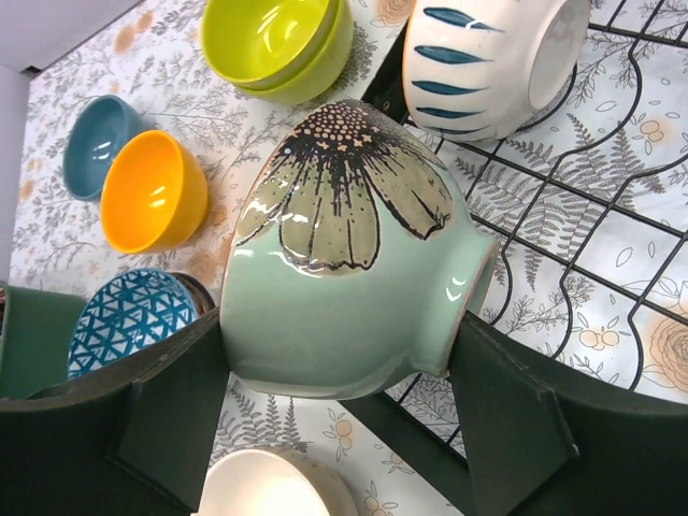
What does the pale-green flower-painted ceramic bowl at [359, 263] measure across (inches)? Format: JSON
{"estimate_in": 2.8}
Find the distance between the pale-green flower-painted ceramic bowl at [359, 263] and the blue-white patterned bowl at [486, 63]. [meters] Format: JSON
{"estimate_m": 0.126}
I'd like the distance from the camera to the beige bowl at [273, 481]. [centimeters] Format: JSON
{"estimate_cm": 31.4}
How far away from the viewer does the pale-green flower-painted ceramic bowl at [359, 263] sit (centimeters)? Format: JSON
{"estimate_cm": 11.6}
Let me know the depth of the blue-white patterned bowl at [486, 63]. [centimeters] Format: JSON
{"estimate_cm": 18.5}
